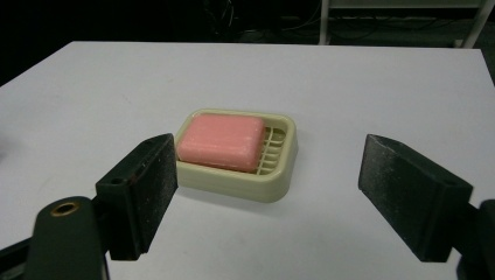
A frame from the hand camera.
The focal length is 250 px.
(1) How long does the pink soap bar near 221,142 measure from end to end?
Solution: 3.0 inches
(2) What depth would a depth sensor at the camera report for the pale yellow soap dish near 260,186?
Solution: 8.5 inches
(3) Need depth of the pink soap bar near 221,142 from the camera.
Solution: 9.0 inches
